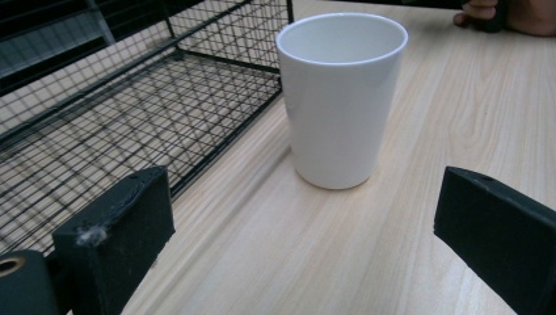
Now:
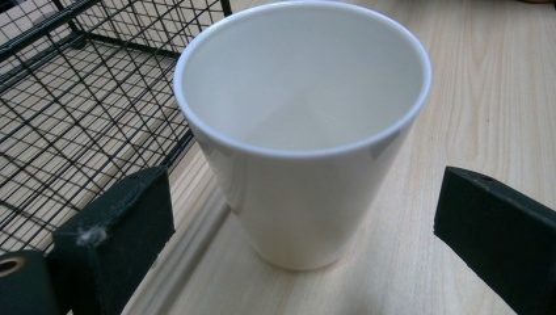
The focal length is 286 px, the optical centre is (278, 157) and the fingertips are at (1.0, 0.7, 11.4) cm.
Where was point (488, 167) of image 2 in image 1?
[481, 142]
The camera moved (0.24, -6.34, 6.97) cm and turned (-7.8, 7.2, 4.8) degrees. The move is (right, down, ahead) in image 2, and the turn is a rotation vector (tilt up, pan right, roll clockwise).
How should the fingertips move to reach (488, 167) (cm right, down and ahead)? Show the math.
Match in image 1: (481, 142)
Lens distortion: small
Corrected for the turn = (481, 142) rotated by (7.8, -7.2, -4.8) degrees = (431, 90)
Shift in y = 90 − 167 = -77 px
Pixels from centre = 90 − 157 = -67 px
Depth = (focal length × move down − pixels from centre × move ahead) / shift = (286 × (-6.34) − (-67) × 6.97) / (-77) = (-1813.24 − (-466.99)) / (-77) = -1346.25 / (-77) = 17.5 cm
Right of the camera ≈ 13.1 cm
Down from the camera ≈ 0.6 cm
From the fingertips = (right, down, depth) − fingertips = (13.1, 0.6, 17.5) − (1.0, 0.7, 11.4) = (12.1, -0.1, 6.1) cm
Between the fingers? no
